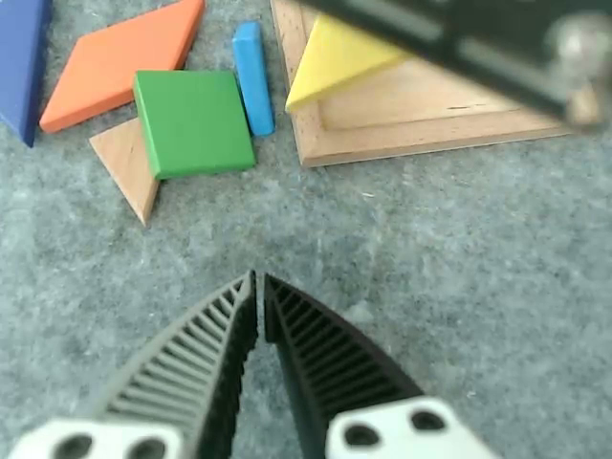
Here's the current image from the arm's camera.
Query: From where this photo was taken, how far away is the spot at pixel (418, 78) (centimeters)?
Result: About 16.0 centimeters
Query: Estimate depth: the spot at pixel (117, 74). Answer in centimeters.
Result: About 15.2 centimeters
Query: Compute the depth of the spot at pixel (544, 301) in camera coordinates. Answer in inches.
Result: About 6.3 inches
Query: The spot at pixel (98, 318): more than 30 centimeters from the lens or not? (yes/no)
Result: No
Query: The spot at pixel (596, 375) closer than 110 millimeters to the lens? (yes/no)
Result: No
